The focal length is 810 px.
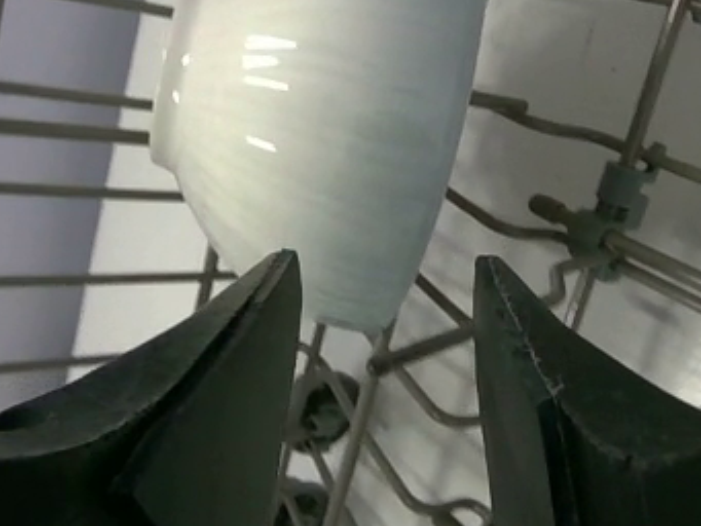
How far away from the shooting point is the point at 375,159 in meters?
0.165

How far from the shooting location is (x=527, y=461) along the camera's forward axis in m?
0.080

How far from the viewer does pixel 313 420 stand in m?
0.324

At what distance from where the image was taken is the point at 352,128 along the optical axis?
0.537 ft

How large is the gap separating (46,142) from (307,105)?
46.9 cm

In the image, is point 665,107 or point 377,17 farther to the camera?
point 665,107

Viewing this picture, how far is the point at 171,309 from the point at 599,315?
0.304 m

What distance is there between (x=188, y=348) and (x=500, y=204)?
19.4cm

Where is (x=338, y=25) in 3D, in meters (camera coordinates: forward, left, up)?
(0.162, 0.003, 0.049)

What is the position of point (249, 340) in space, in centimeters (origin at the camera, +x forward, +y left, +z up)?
(11.0, 1.3, -1.0)

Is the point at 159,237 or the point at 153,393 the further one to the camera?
the point at 159,237

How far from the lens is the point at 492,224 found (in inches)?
10.76

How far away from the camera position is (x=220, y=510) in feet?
0.321

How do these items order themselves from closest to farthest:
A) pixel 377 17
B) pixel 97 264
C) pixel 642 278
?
1. pixel 377 17
2. pixel 642 278
3. pixel 97 264

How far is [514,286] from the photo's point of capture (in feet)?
0.405

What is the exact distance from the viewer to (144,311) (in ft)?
1.709

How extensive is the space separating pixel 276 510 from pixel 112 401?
26.9 centimetres

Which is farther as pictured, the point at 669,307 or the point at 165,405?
the point at 669,307

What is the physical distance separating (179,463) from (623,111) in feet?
0.655

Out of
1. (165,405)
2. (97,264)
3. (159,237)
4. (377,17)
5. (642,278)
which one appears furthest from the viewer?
(97,264)

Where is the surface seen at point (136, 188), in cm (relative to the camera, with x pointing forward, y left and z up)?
(53.8, 13.9, 5.0)

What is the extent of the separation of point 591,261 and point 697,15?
0.074 m

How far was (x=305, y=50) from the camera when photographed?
0.165 metres
